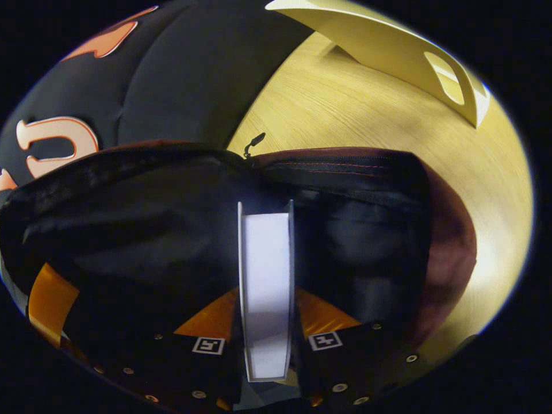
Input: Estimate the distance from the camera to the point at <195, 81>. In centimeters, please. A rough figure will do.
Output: 27
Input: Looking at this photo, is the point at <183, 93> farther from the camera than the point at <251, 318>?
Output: Yep
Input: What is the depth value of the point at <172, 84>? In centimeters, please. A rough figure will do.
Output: 24
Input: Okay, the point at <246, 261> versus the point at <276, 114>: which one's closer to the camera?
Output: point at <246, 261>
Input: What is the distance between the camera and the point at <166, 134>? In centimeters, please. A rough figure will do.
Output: 35
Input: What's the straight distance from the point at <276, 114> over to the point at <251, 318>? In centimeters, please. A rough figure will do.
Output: 38
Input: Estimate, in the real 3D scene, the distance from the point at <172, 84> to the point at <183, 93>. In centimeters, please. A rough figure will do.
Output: 4
